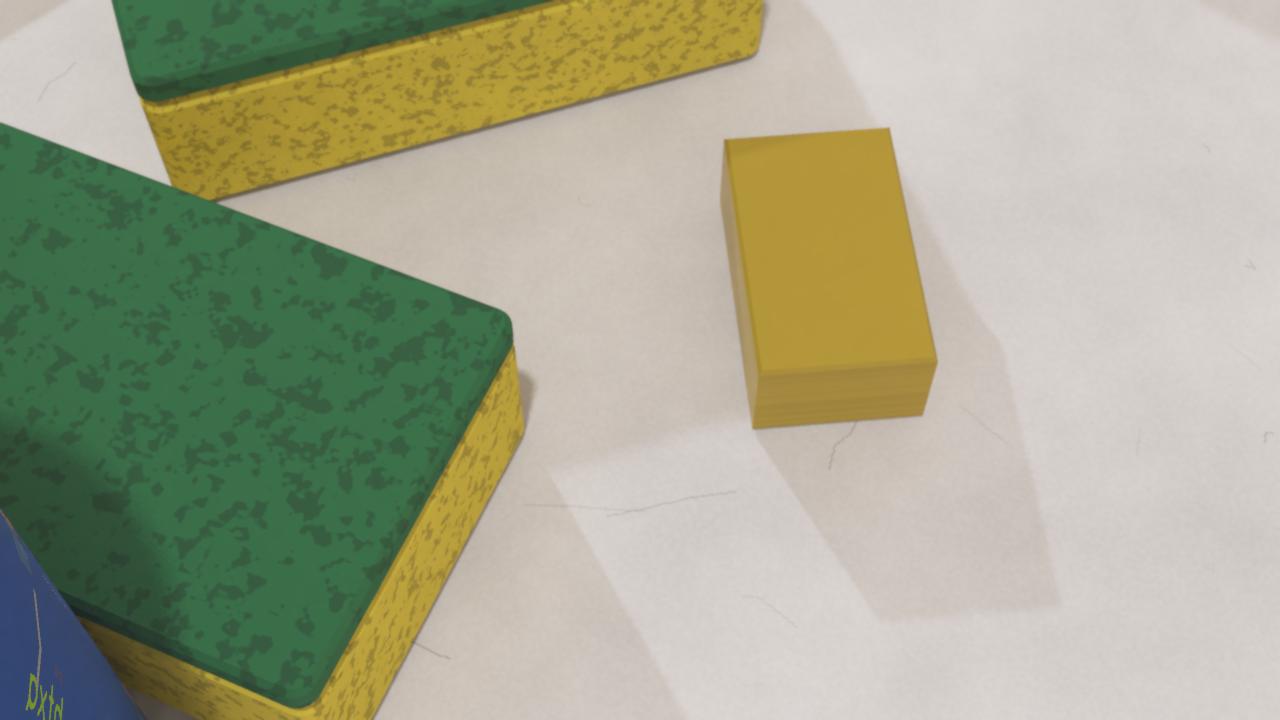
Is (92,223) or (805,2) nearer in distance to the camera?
(92,223)

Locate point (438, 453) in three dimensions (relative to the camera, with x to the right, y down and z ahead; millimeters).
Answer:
(-29, 14, 260)

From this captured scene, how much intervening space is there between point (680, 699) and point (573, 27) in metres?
0.120

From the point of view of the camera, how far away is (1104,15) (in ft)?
1.147

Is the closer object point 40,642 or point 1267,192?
point 40,642

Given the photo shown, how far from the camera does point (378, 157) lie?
13.05 inches

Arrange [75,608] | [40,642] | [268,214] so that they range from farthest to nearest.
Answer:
[268,214] → [75,608] → [40,642]

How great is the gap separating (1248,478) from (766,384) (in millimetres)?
83

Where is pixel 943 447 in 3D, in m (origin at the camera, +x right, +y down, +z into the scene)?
(0.051, 0.015, 0.300)

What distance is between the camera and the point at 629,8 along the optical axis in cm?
31.8

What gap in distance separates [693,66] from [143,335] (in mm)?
121

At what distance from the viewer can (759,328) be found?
29.0 centimetres

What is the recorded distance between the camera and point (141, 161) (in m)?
0.331

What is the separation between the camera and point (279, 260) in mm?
277

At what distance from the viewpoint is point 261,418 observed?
0.262 m

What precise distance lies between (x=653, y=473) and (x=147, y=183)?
0.094m

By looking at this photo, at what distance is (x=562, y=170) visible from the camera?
1.083ft
